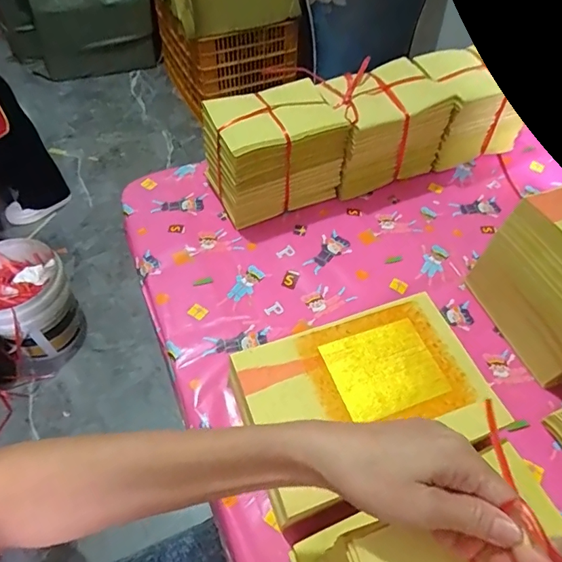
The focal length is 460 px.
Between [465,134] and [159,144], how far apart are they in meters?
1.441

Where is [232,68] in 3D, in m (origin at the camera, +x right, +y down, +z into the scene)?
(-0.190, -0.832, 1.794)

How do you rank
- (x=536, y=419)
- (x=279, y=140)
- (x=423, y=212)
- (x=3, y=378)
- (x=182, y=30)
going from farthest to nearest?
(x=182, y=30)
(x=3, y=378)
(x=423, y=212)
(x=279, y=140)
(x=536, y=419)

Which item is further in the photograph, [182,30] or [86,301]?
[182,30]

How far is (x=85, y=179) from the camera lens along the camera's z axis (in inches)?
69.03

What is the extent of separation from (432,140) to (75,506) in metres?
0.628

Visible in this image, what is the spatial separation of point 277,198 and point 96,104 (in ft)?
5.565

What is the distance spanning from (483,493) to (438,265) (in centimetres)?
39.8

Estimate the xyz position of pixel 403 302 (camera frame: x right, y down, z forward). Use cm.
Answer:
(13.7, 2.4, 51.2)

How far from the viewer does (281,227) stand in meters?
0.649

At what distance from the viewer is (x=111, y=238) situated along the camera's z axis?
160.3cm

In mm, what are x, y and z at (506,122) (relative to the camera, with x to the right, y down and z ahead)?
(352, -247, 717)

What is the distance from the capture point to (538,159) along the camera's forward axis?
75.3cm

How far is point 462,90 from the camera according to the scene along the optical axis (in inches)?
25.52

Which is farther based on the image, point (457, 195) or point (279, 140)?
point (457, 195)

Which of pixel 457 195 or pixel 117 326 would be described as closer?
pixel 457 195

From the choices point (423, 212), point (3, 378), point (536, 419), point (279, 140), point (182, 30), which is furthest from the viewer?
point (182, 30)

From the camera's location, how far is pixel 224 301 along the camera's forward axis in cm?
57.6

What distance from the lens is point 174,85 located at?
2.117m

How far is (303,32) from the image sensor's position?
5.735 feet

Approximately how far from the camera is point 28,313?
1153 millimetres

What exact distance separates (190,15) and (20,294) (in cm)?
107.1

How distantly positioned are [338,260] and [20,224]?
1.409 meters
